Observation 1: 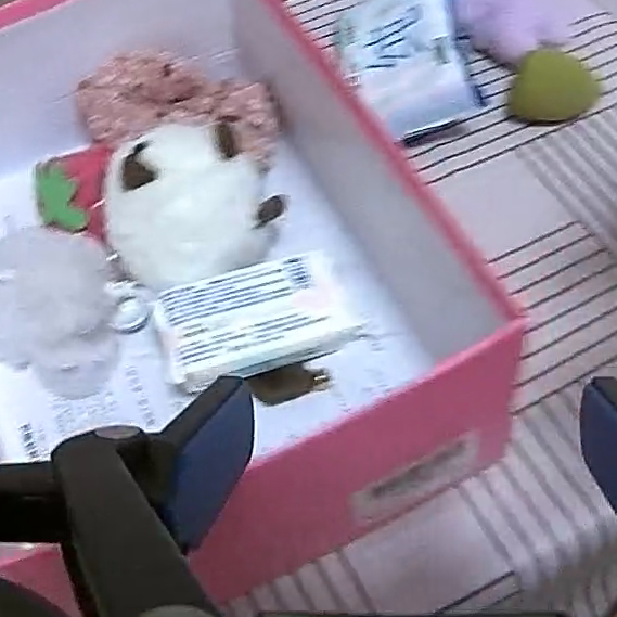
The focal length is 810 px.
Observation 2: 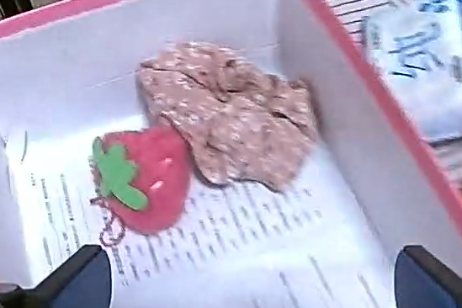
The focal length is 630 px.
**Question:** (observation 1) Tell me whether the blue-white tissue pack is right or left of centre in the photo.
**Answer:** right

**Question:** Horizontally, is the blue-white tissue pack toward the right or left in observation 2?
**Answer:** right

